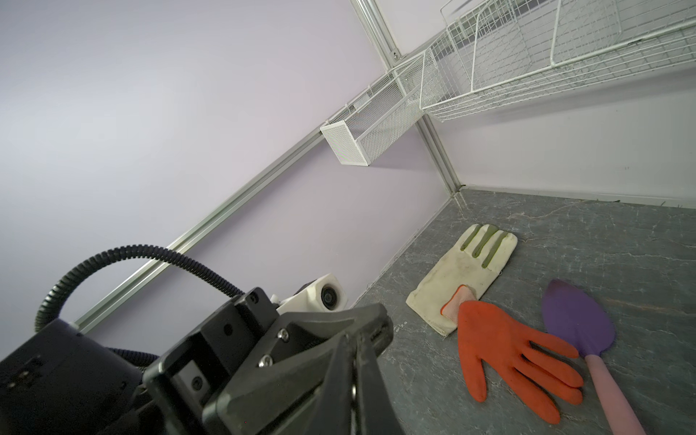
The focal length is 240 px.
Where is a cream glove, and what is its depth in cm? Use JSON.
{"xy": [472, 263], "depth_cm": 51.5}
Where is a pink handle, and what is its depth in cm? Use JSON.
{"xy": [622, 419], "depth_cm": 24.4}
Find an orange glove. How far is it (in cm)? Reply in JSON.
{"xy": [494, 339], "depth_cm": 37.6}
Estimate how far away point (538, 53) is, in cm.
41.0
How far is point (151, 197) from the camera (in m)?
0.490
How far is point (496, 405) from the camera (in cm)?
33.5
